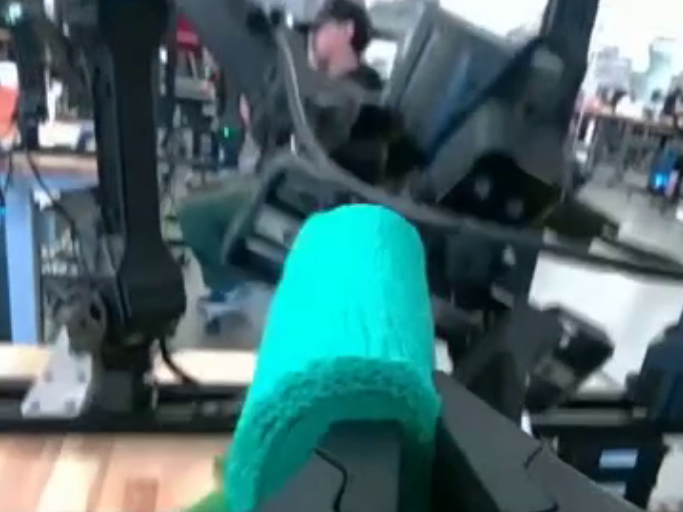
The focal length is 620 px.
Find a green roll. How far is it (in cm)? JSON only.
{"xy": [347, 343], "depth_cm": 8.8}
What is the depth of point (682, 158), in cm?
499.4
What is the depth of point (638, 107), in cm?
497.9
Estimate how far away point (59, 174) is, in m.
1.84
